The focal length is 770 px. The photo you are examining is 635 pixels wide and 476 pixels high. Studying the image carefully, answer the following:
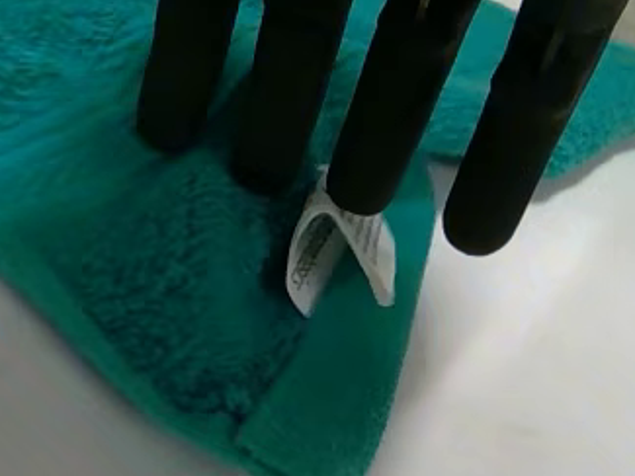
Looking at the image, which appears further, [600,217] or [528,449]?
[600,217]

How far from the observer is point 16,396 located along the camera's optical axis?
0.368 feet

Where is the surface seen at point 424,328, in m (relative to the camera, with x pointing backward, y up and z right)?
(-0.180, -0.021, 0.024)

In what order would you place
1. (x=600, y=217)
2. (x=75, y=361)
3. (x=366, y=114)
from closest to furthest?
(x=75, y=361)
(x=366, y=114)
(x=600, y=217)

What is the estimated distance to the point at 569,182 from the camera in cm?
30.0

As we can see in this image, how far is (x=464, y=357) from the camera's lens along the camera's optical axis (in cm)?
17.8

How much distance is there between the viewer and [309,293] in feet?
0.501

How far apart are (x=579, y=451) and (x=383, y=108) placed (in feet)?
0.280

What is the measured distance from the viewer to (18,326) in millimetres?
122

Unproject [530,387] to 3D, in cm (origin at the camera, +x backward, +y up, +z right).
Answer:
(-18.1, -3.4, 4.8)

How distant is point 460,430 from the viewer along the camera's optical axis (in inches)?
6.18

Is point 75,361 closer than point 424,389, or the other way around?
point 75,361

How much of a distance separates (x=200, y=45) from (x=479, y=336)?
93 millimetres

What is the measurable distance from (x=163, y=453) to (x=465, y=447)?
6.4 cm

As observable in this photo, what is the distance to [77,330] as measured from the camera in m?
0.128

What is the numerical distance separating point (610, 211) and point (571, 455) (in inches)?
5.87

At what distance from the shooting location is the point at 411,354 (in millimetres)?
170

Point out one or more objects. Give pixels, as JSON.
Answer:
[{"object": "white label", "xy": [311, 254]}]
